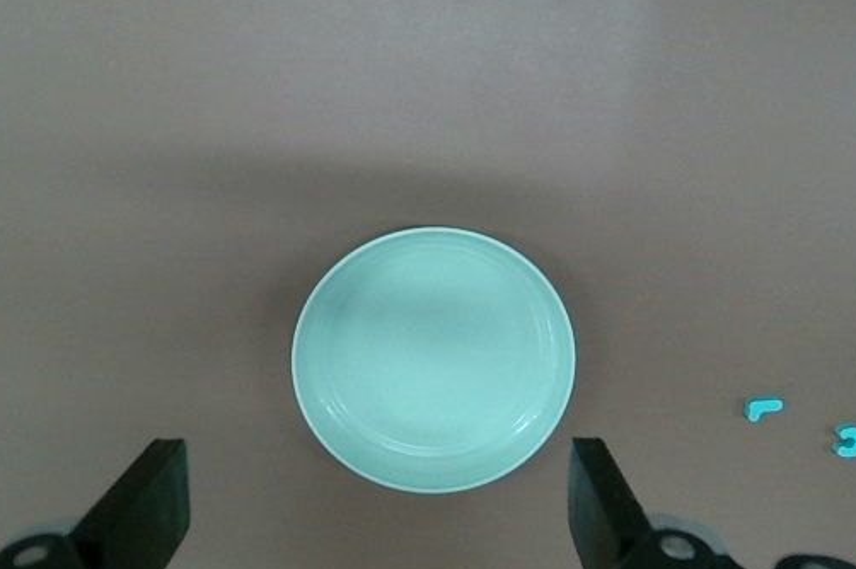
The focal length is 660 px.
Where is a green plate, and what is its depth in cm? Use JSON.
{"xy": [433, 355], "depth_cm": 48.2}
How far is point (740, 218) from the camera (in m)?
0.471
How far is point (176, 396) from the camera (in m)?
0.489
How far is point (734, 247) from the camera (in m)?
0.474
